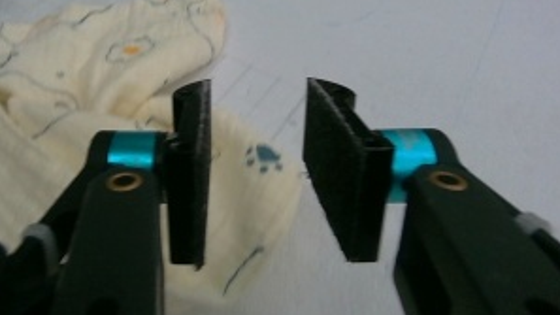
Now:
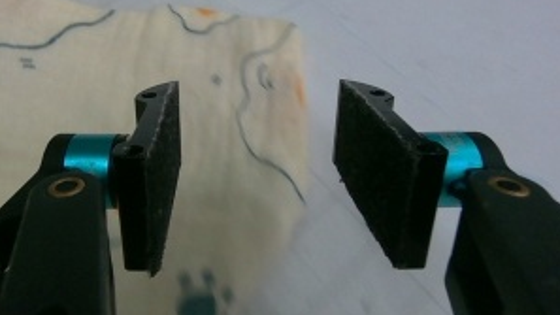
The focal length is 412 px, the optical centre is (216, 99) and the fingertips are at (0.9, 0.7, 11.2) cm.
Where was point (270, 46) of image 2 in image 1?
[200, 3]
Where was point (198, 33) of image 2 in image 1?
[160, 4]
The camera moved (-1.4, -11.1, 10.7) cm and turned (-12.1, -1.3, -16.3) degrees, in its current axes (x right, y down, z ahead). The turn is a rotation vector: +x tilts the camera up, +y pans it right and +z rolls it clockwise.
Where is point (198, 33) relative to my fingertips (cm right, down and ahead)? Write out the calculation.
Same point in image 1: (160, 4)
Lens distortion: small
Without the rotation = (160, 4) rotated by (12.1, 1.3, 16.3) degrees = (209, -104)
Parallax in y = -104 - 33 = -137 px
Pixels from centre = -104 - 99 = -203 px
Depth = (focal length * move down - pixels from centre * move ahead) / parallax = (412 * (-11.1) - (-203) * 10.7) / (-137) = (-4573.2 - (-2172.1)) / (-137) = -2401.1 / (-137) = 17.5 cm
Right of the camera = (x - centre x) * depth / focal length = (198 - 216) * 17.5 / 412 = -0.8 cm
Down from the camera = (y - centre y) * depth / focal length = (33 - 99) * 17.5 / 412 = -2.8 cm
From the fingertips = (right, down, depth) - fingertips = (-0.8, -2.8, 17.5) - (0.9, 0.7, 11.2) = (-1.7, -3.5, 6.3) cm
Between the fingers? no
